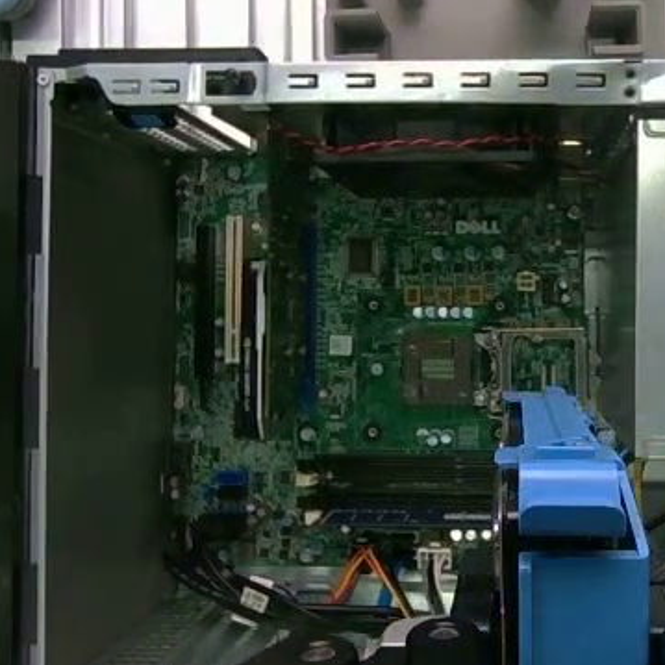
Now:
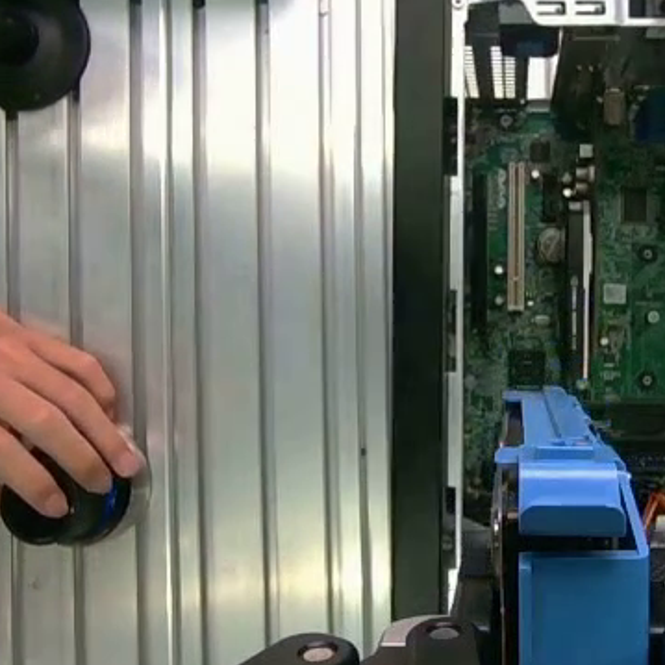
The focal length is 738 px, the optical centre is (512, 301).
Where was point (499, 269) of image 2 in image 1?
[219, 322]
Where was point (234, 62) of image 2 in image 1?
out of view
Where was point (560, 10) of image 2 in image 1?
[135, 88]
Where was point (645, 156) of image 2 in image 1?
[372, 207]
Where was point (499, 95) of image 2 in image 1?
[215, 148]
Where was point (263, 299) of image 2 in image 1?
hidden
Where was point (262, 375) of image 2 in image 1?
hidden
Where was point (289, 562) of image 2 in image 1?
hidden
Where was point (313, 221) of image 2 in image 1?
hidden
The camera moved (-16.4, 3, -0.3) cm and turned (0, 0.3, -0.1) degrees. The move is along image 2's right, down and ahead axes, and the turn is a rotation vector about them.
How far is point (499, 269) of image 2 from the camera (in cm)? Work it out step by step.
Same point in image 1: (219, 322)
Lens distortion: small
With the camera's turn undone = (219, 322) rotated by (0, -0.3, 0.1) degrees = (214, 322)
Disparity in x = 214 − 499 = -285 px
Pixels from centre = 214 − 512 = -298 px
Depth = (focal length × move right − pixels from centre × move ahead) ÷ disparity = (738 × (-16.4) − (-298) × (-0.3)) ÷ (-285) = (-12103.2 − 89.4) ÷ (-285) = -12192.6 ÷ (-285) = 42.8 cm
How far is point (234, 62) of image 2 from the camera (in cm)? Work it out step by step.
Same point in image 1: out of view, so can't triangulate
Depth by eye ≈ 45.9 cm
